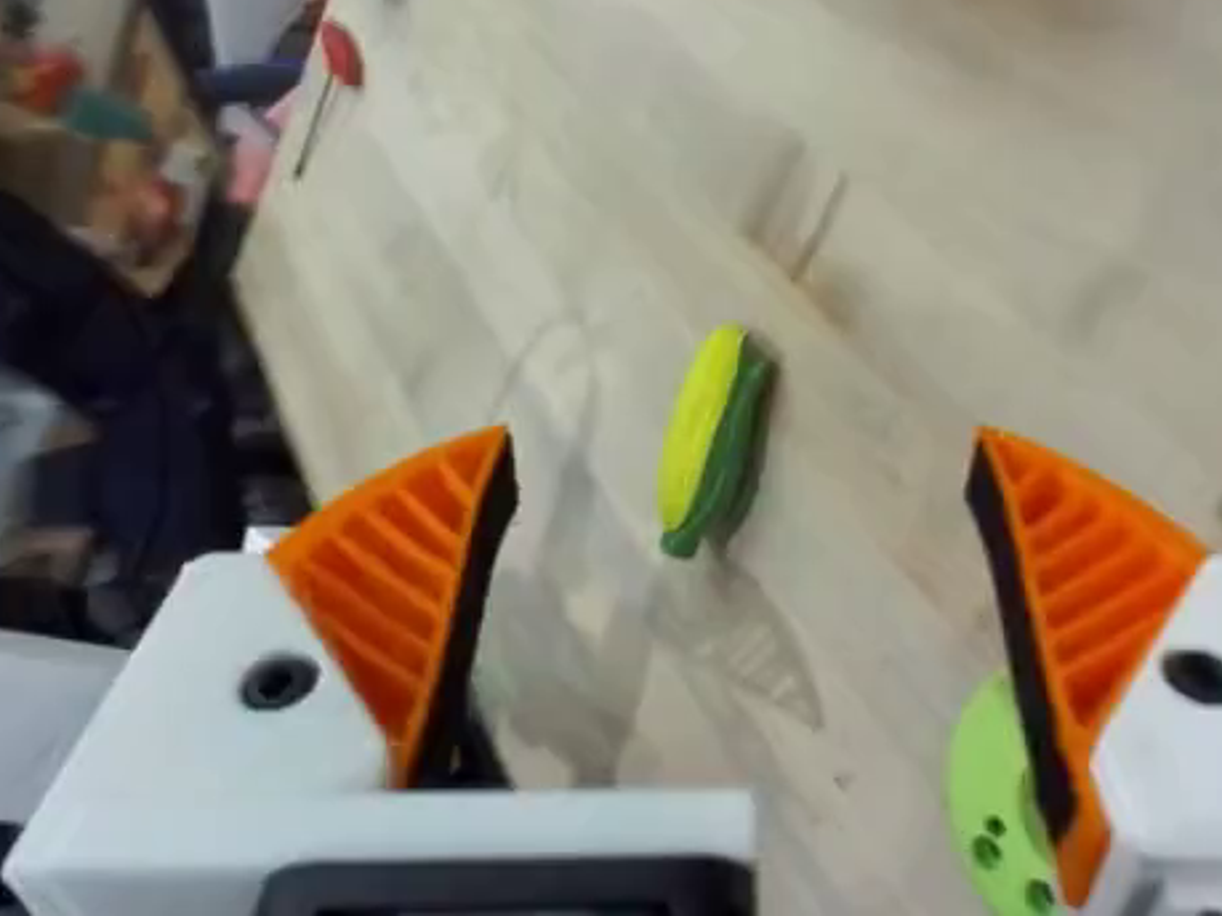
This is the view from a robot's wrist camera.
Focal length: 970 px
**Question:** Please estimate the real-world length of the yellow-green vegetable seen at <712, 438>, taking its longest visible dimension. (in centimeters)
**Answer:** about 9 centimeters

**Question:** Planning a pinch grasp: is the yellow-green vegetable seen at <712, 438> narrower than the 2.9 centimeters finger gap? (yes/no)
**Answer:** no

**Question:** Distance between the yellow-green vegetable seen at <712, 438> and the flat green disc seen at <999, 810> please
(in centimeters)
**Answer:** about 16 centimeters

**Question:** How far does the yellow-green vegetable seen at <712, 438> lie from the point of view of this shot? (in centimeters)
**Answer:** about 37 centimeters

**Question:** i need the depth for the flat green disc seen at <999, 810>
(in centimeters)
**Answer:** about 28 centimeters

